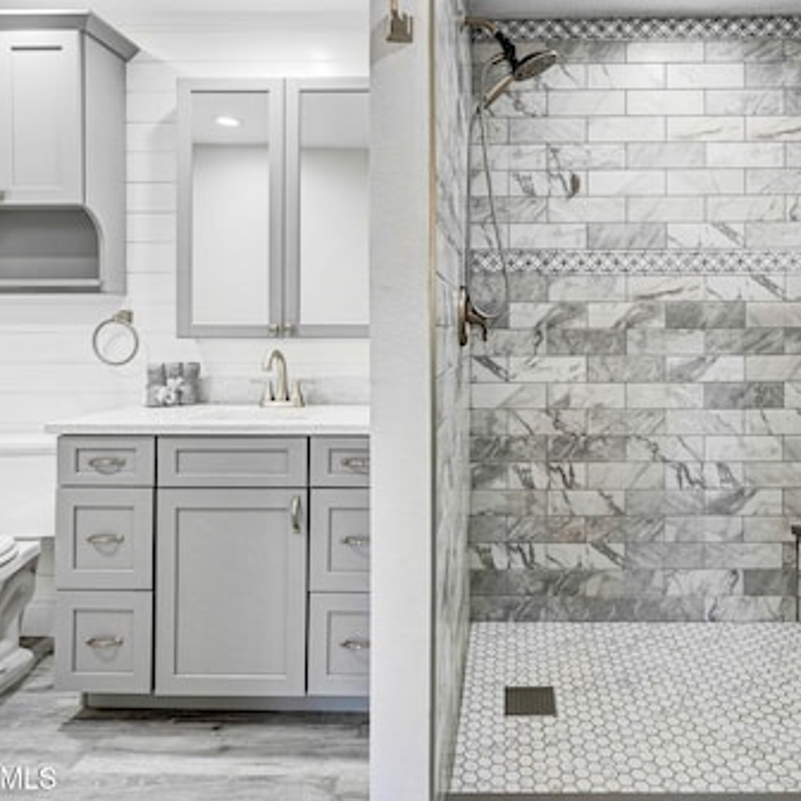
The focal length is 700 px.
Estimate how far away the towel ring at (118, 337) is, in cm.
293.9
